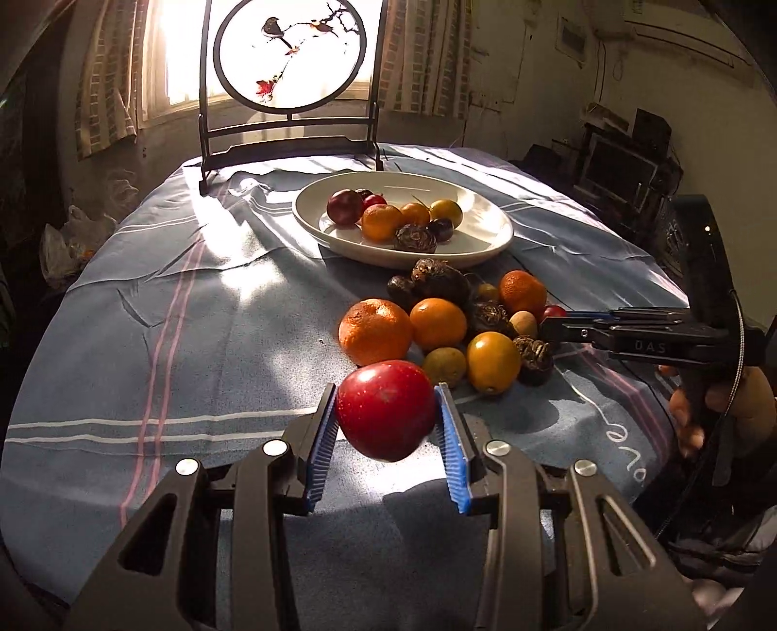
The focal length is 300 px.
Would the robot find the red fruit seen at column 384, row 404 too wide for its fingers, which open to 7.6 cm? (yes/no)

no

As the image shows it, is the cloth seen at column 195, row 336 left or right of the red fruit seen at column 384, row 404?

left

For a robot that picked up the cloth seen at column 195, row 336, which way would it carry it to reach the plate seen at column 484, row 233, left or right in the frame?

right

